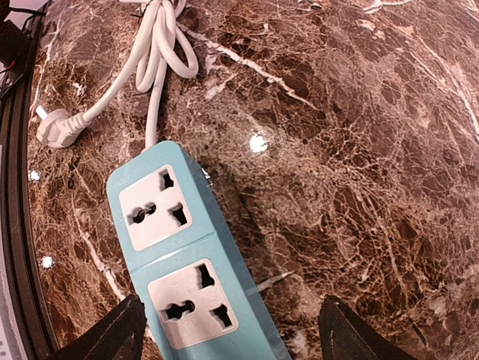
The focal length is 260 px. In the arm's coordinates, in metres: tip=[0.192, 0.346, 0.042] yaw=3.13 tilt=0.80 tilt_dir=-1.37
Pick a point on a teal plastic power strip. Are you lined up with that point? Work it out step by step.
Teal plastic power strip: at (206, 311)
Where the gripper would land, going straight down: (235, 310)
Gap right in the picture ≈ -0.012 m
Gap up in the picture ≈ -0.001 m
Picture right, in the arm's axes = (cos(yaw), sin(yaw)) = (cos(3.13), sin(3.13)) = (-1.000, 0.012)
Picture up, in the arm's axes = (-sin(yaw), cos(yaw)) = (-0.012, -1.000)
Move = gap right × picture right + gap up × picture up = -0.012 × (-1.000, 0.012) + (-0.001) × (-0.012, -1.000) = (0.012, 0.001) m
New position = tip + move = (0.192, 0.346) + (0.012, 0.001) = (0.204, 0.347) m
Length of the move = √(0.012² + 0.001²) = 0.012 m
Lined up (within 0.02 m)? 0.012 < 0.02, so yes
